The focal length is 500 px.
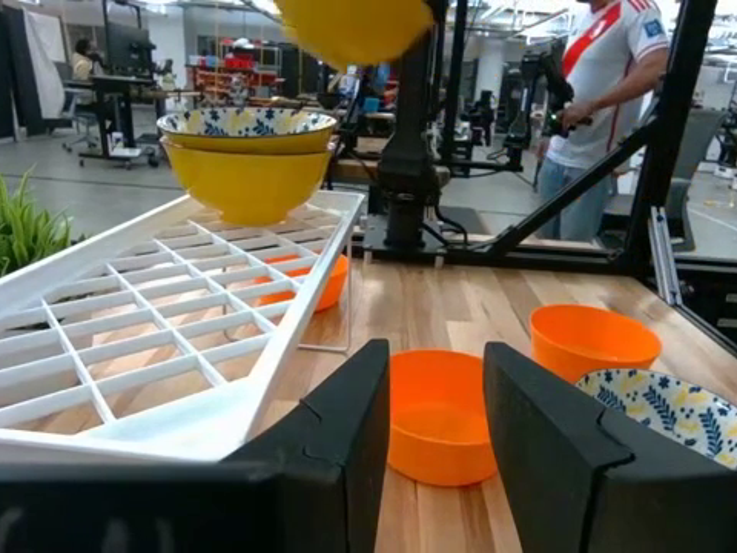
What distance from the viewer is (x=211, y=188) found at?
33.4cm

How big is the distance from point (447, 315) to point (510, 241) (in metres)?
0.246

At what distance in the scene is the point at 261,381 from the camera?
166 mm

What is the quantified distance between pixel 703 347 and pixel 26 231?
0.652 metres

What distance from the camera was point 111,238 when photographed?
29.4 centimetres

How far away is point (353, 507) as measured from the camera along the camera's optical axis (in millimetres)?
62

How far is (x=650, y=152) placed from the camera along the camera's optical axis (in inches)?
26.10

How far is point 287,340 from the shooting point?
0.186 metres

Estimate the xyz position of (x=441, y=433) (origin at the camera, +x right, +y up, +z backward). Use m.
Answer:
(0.056, -0.121, -0.378)

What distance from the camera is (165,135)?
1.056 ft

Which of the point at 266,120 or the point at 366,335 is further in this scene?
the point at 366,335

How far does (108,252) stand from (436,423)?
10.23 inches

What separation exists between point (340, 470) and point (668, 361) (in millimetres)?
541

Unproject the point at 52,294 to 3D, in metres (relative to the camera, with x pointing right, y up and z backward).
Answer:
(-0.150, -0.008, -0.245)

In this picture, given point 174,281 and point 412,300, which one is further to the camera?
point 412,300

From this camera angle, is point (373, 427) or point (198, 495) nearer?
point (198, 495)

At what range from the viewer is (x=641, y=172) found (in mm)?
681

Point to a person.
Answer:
(604, 77)
